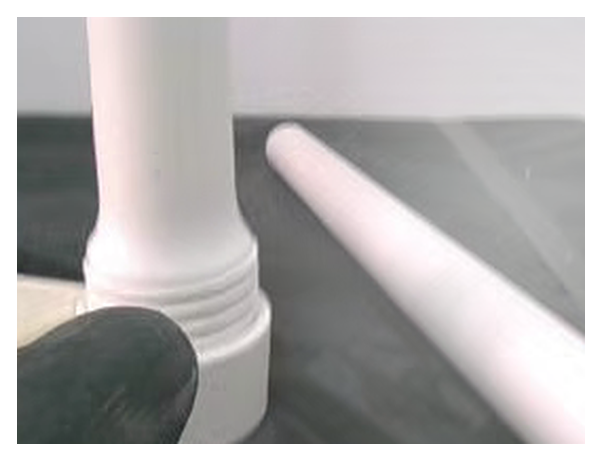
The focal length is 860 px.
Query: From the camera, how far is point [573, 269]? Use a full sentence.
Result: Point [573, 269] is at a depth of 39.9 cm.
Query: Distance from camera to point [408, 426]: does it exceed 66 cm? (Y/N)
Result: N
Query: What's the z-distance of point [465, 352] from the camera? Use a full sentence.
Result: Judging by eye, point [465, 352] is 29.7 cm from the camera.
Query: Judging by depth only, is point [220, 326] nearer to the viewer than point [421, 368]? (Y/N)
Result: Y
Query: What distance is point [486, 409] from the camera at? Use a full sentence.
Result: Along the camera's viewing axis, point [486, 409] is 29.5 cm out.
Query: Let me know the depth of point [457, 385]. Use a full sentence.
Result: The range from the camera to point [457, 385] is 30.8 cm.
